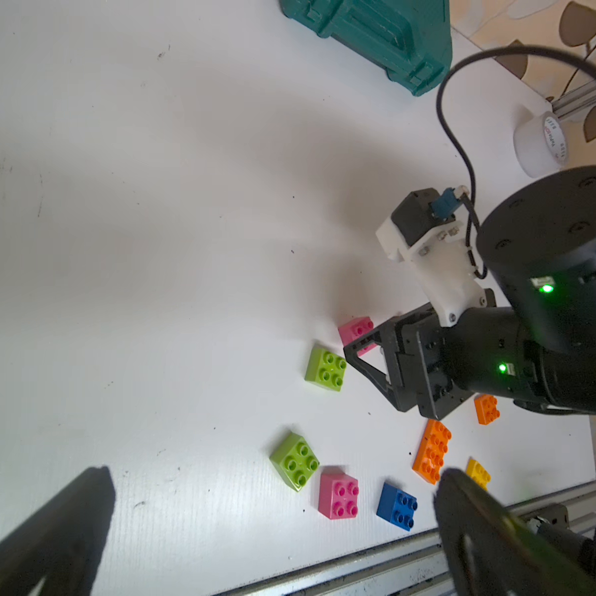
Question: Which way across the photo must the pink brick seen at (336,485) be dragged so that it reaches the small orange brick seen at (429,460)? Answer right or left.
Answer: Right.

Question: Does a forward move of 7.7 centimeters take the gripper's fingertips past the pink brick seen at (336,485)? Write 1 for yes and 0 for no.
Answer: 0

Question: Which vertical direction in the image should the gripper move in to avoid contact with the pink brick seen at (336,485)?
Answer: Up.

